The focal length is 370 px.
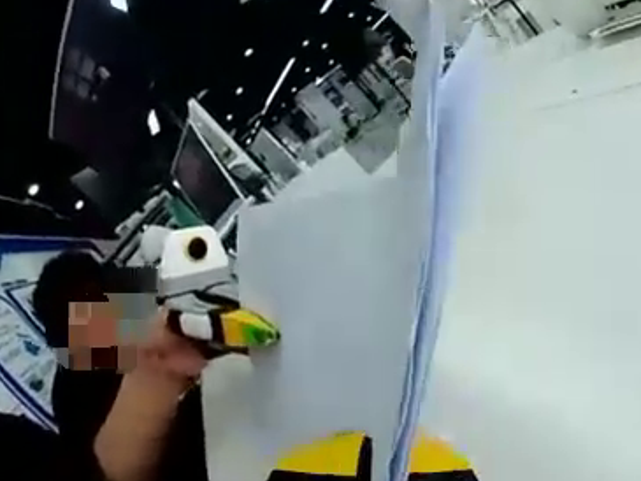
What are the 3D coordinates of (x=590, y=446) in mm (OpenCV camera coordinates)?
(102, 79, 97)

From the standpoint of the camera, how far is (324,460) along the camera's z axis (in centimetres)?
9.0

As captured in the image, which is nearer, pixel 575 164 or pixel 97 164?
pixel 575 164

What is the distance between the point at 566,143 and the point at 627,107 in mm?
77

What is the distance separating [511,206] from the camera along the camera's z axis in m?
0.28

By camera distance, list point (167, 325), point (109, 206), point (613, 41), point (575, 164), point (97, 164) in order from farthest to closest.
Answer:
point (109, 206), point (97, 164), point (613, 41), point (167, 325), point (575, 164)

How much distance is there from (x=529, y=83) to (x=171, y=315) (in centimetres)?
62.6

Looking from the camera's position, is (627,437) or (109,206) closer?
(627,437)

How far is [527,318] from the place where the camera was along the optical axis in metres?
0.18

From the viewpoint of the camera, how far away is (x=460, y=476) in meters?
0.07

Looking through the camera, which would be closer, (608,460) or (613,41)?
(608,460)

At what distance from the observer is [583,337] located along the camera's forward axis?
0.457ft

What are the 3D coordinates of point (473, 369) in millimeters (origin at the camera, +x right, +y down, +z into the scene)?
(84, 72, 183)

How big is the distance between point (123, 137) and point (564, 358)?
3.575 feet

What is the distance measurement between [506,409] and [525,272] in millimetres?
98

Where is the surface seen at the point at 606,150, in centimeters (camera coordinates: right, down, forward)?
(22.8, -8.0, 22.8)

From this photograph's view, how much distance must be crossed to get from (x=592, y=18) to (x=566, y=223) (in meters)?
0.56

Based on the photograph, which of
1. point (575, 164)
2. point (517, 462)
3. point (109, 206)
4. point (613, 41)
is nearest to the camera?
point (517, 462)

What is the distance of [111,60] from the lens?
71.6 centimetres

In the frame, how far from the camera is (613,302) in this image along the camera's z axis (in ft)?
0.45

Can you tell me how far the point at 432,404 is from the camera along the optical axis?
185 mm

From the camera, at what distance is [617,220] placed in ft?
0.57

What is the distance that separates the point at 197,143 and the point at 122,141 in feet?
0.98
